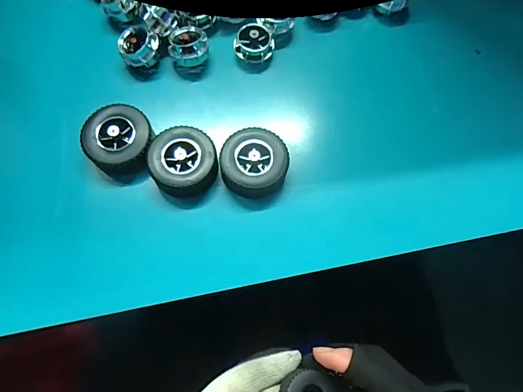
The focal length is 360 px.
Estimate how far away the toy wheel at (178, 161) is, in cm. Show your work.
Edges: (146, 163), (218, 163)
Real span ≈ 4.0 cm
Span in the image = 218 − 146 = 72 px
Distance = focal length × real span ÷ span in the image = 360 × 4.0 ÷ 72 = 20.0 cm
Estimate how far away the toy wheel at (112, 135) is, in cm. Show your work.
Edges: (79, 136), (153, 136)
Real span ≈ 4.2 cm
Span in the image = 153 − 79 = 74 px
Distance = focal length × real span ÷ span in the image = 360 × 4.2 ÷ 74 = 20.4 cm
